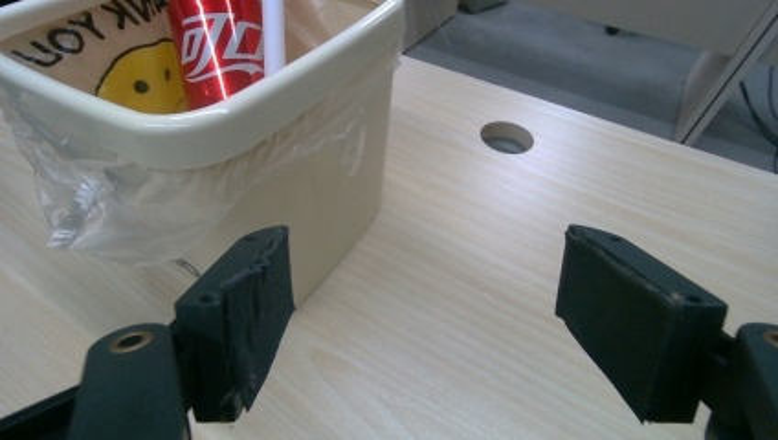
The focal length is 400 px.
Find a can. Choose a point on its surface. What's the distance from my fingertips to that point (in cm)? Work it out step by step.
Where the fingertips would meet: at (419, 243), depth ≈ 11.2 cm
Can: at (215, 24), depth ≈ 22.1 cm
Forward = object depth − fingertip depth = 22.1 − 11.2 = 10.9 cm
Right of the fingertips ≈ -10.5 cm
Down from the fingertips ≈ -11.5 cm
Distance = √(forward² + right² + down²) = √(10.9² + (-10.5)² + (-11.5)²) = 19.0 cm
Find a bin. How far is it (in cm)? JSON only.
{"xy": [268, 158], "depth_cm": 16.2}
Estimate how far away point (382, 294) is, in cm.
26.0
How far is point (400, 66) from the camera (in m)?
0.449
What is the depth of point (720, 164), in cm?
36.1
